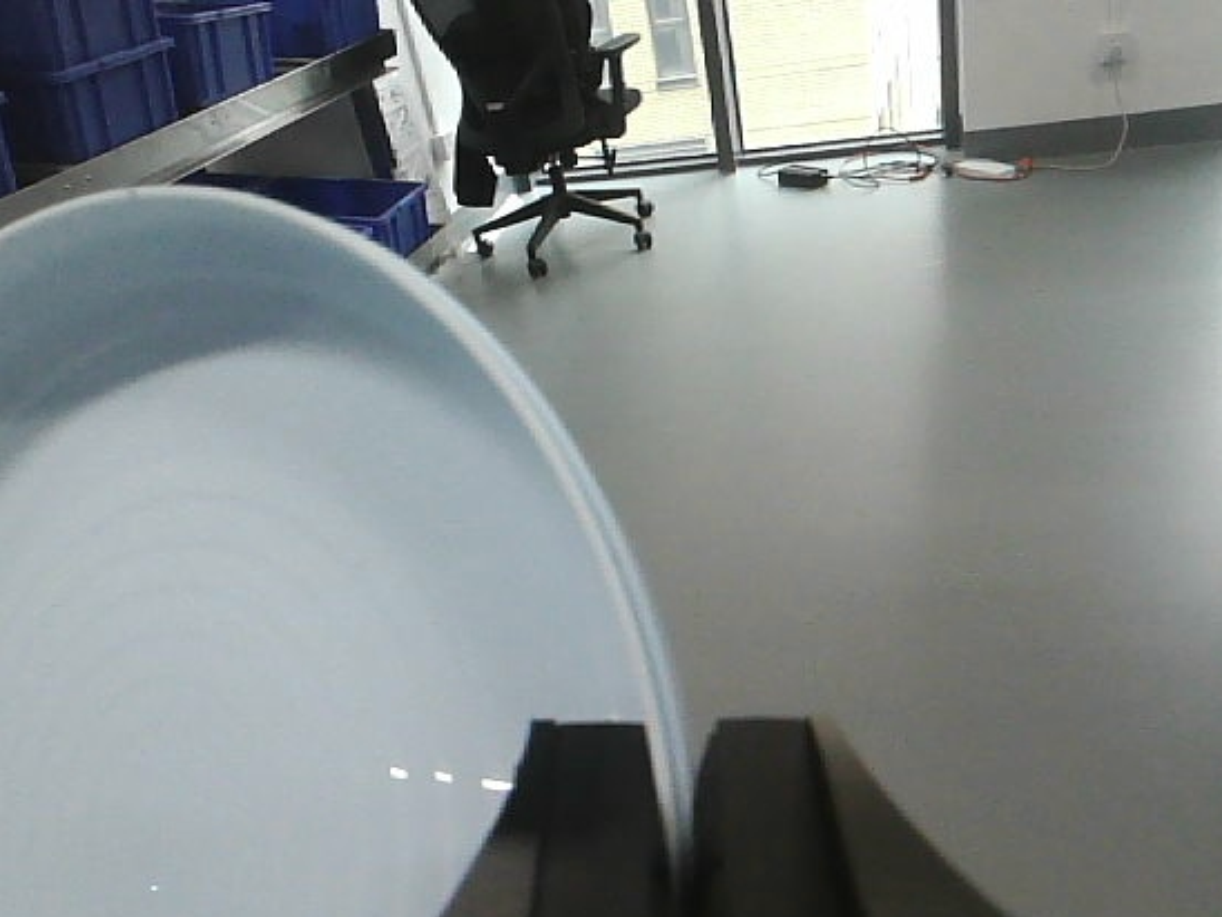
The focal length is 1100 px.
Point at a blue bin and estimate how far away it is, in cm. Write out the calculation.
Pixel: (99, 105)
Edges: (84, 66), (104, 150)
Size in the image = sqrt((104 - 84)**2 + (150 - 66)**2) = 86 px
Physical size ~ 14.6 cm
Depth = focal length * physical size / size in the image = 1100 * 14.6 / 86 = 186.7 cm
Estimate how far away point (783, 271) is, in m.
3.27
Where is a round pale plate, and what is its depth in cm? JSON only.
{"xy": [291, 547], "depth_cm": 19.8}
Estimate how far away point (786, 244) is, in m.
3.47
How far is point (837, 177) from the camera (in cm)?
402.3
